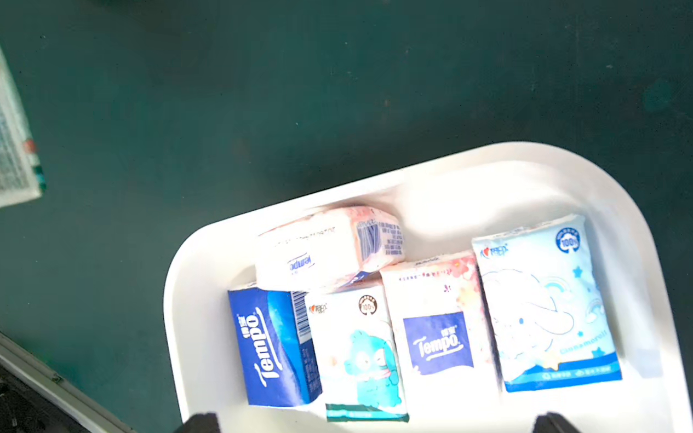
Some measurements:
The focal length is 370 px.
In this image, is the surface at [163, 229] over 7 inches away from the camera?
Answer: Yes.
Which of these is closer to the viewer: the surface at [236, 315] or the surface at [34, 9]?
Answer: The surface at [236, 315].
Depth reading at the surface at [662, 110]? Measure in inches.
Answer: Approximately 7.1 inches.
